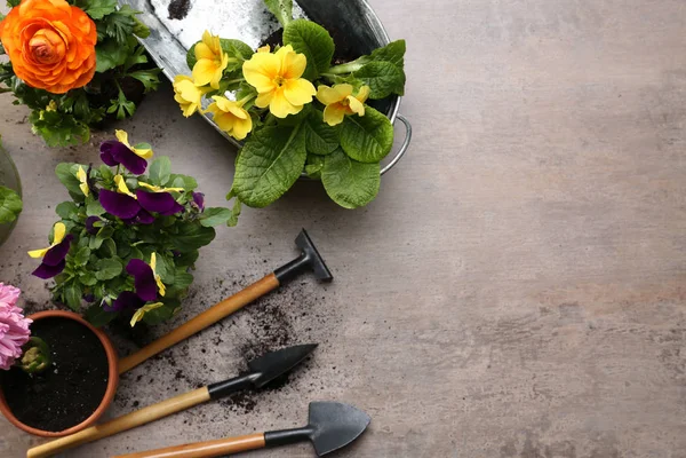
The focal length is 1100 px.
**Estimate how far from the lens the green leaf near [269, 165] is.**
That's 69.3 centimeters.

**Estimate how far from the lens the garden hand tool near [238, 300] is.**
That's 72.3 centimeters.

**Estimate how far from the lens the yellow primrose flower near [279, 80] is.**
That's 64.1 centimeters.

**Estimate how far from the lens the metal tool head near [278, 363] is.**
That's 72.1 centimeters.

**Estimate how far from the lens the plant in pot near [127, 236] is.**
That's 64.7 centimeters.

**Estimate how far from the lens pixel [214, 172] is.**
That's 75.0 centimeters.

